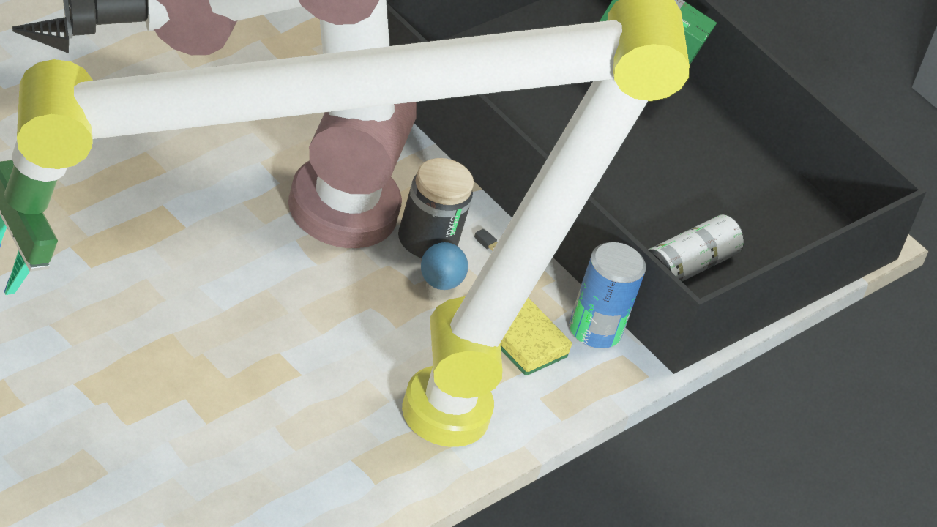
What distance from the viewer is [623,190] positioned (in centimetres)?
426.6

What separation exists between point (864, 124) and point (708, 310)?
1.538m

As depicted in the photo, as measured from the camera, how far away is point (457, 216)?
405.8 cm

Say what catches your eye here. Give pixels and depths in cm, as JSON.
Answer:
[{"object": "jar", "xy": [435, 206], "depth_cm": 404.1}]

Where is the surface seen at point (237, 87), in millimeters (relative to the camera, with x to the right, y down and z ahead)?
(-239, -182, 3529)

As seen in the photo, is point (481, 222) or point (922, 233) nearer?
point (481, 222)

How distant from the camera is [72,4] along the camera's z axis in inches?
159.13

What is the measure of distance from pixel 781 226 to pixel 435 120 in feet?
1.497

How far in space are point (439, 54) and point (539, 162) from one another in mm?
605

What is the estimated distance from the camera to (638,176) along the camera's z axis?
14.077ft

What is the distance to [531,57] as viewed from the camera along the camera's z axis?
3.517 metres

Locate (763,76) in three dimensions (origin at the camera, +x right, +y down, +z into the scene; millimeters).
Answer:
(376, -239, 4349)

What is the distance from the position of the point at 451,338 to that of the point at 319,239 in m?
0.334

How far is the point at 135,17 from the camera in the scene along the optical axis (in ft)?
13.352

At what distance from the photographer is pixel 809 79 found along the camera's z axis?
552.4 cm

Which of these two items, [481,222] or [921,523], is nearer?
[481,222]

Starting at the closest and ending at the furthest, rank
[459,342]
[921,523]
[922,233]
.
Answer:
[459,342]
[921,523]
[922,233]

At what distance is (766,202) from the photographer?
14.133 feet
